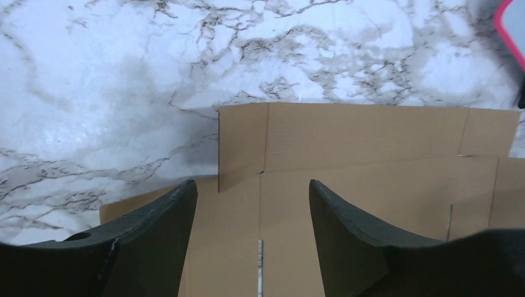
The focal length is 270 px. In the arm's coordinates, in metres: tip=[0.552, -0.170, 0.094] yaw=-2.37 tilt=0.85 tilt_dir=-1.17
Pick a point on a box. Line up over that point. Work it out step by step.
Box: at (379, 151)
Where the gripper would land: (221, 167)
Gap right in the image ~ 0.163 m
Gap up in the image ~ 0.006 m
Image right, in the arm's axes = (cos(yaw), sin(yaw)) = (cos(-2.37), sin(-2.37)) = (-0.717, -0.697)
Image up, in the arm's axes = (-sin(yaw), cos(yaw)) = (0.697, -0.717)
Move = gap right * image right + gap up * image up = 0.163 * (-0.717, -0.697) + 0.006 * (0.697, -0.717) = (-0.113, -0.118) m
Target = tip + move = (0.552, -0.170) + (-0.113, -0.118) = (0.439, -0.288) m
Distance to move = sqrt((-0.113)**2 + (-0.118)**2) = 0.163 m
Lined up before moving (within 0.02 m)? 0.163 >= 0.02, so no
